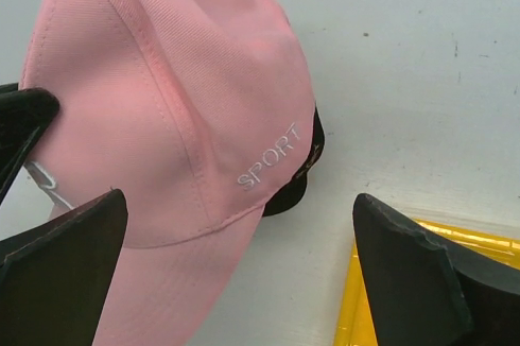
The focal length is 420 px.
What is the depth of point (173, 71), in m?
0.195
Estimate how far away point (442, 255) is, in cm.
8.9
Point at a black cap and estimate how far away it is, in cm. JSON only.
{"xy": [290, 195], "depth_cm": 47.6}
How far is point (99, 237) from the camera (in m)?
0.125
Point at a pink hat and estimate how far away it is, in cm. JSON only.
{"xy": [172, 63], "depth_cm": 19.2}
